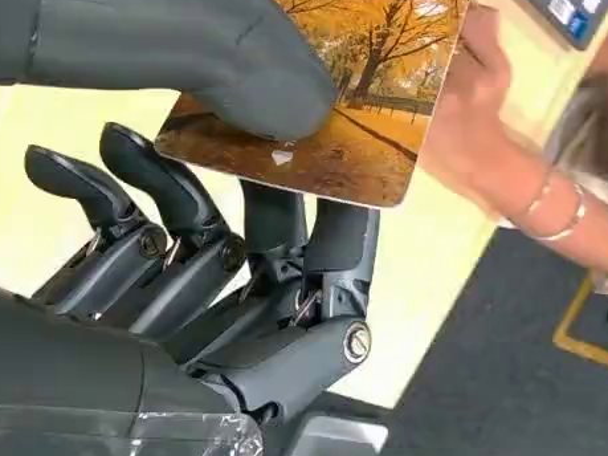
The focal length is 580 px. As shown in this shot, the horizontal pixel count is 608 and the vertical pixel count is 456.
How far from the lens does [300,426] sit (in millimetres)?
1404

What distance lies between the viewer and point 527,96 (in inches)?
19.04

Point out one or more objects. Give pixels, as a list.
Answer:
- card (342,55)

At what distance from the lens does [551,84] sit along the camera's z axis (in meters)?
0.491

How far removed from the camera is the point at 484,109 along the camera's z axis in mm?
375

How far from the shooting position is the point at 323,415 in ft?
4.658

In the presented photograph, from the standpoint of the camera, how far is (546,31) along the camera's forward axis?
46.8cm

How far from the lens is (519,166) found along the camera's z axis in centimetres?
42.8
